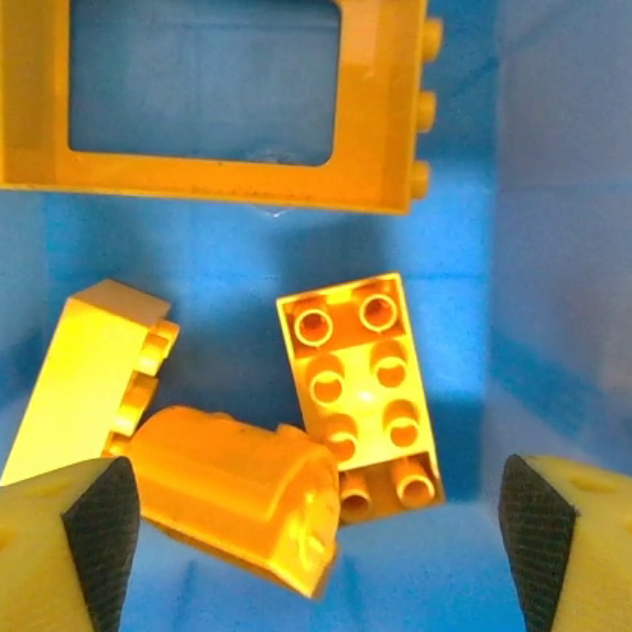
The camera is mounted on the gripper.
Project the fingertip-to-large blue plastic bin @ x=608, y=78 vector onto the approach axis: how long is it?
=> About 47 millimeters
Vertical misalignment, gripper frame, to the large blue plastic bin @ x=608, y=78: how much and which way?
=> Up 56 millimeters
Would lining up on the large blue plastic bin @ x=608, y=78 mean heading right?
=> Yes
